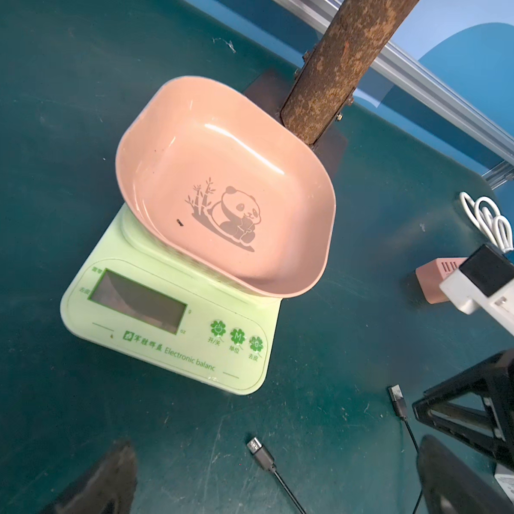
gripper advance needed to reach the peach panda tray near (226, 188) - 16.3 centimetres
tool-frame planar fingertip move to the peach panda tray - left: 3.9 centimetres, up: 4.5 centimetres
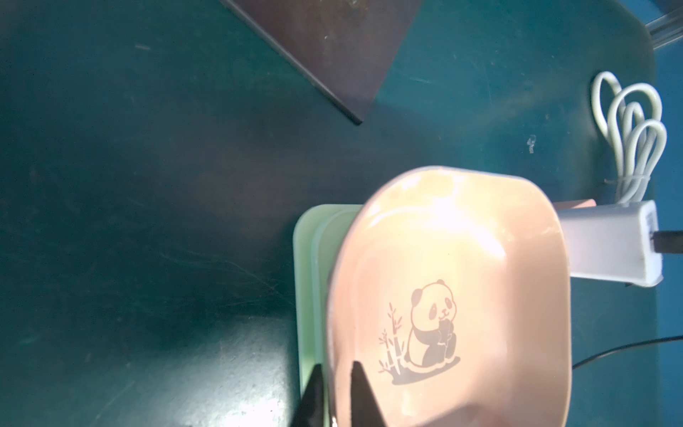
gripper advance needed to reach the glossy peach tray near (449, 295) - 5.5 centimetres
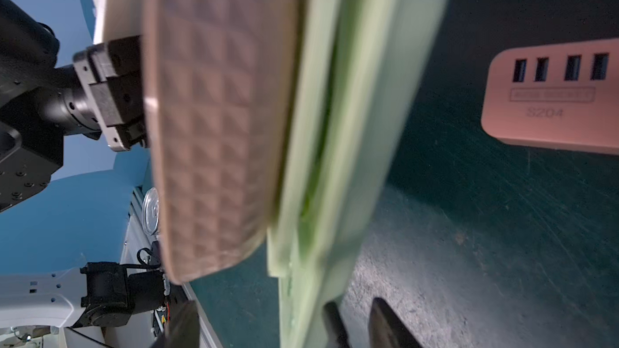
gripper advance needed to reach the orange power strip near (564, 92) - 8.8 centimetres
